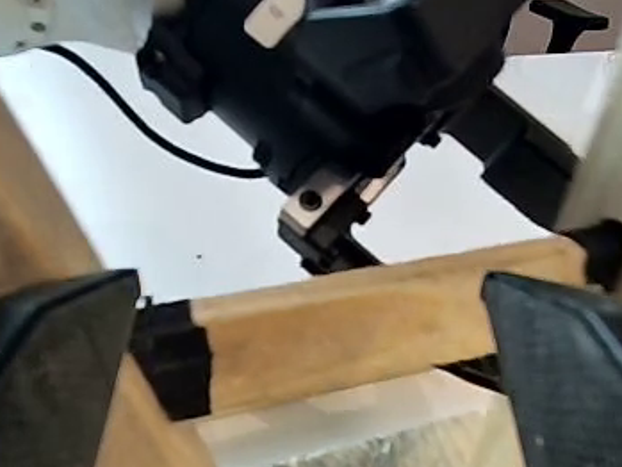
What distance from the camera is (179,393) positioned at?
0.108 meters

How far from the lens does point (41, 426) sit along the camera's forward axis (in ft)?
0.219

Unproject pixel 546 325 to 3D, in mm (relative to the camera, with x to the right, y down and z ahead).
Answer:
(33, 13, 77)

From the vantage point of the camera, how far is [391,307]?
0.387 feet

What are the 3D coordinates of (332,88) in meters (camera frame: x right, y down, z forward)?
(0.005, -0.037, 0.142)

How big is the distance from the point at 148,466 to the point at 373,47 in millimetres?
102

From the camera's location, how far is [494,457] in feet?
0.634

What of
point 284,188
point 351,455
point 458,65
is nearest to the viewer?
point 458,65

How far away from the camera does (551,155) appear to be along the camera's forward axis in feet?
0.579

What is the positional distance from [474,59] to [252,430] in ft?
0.604

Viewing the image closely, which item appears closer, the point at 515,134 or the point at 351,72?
the point at 351,72

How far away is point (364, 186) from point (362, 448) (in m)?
0.132

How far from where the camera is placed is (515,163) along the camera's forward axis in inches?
7.10

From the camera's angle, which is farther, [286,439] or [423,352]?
[286,439]

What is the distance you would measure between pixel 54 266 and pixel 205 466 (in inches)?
2.76

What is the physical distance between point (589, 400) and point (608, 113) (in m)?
0.117

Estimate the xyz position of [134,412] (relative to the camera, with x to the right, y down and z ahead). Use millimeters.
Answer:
(-34, 35, 102)

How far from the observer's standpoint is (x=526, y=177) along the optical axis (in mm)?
182

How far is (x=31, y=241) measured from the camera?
8.8cm

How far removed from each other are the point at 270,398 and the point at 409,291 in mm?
38

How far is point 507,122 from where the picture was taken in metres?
0.175

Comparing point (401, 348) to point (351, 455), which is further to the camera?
point (351, 455)

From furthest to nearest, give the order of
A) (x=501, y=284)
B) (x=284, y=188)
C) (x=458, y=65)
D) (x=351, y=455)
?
(x=351, y=455)
(x=284, y=188)
(x=458, y=65)
(x=501, y=284)
